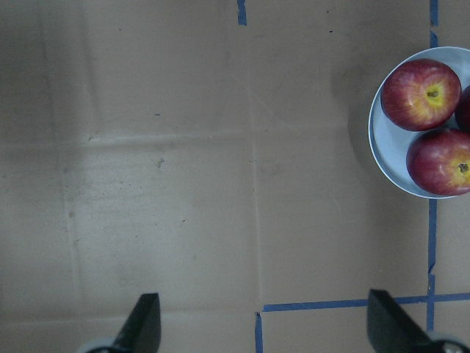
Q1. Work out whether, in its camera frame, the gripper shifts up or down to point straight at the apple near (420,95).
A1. up

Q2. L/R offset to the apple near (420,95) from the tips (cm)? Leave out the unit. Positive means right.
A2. +17.9

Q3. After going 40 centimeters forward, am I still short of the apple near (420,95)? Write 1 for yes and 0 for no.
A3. 0

